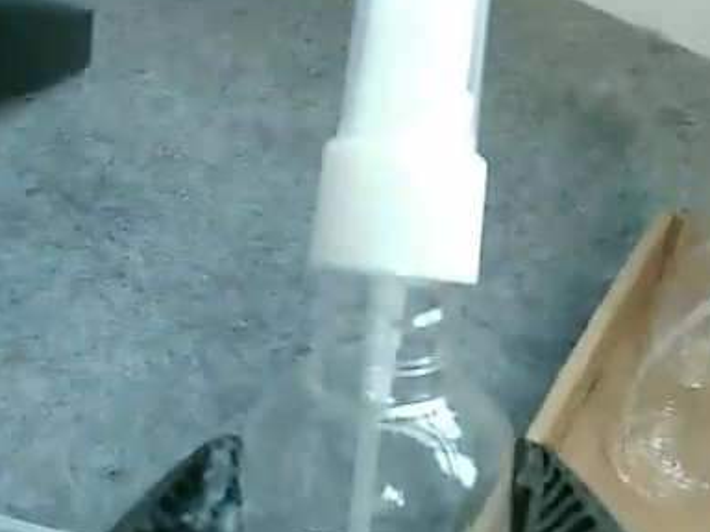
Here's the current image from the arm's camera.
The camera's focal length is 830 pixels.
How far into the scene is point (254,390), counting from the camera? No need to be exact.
Roughly 29 cm.

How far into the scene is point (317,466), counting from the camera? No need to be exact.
Maybe 12 cm.

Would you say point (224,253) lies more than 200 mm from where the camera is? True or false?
true

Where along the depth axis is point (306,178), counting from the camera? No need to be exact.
Close to 36 cm.

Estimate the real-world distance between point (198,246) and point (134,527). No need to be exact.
Around 24 cm.

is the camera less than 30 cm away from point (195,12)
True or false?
false

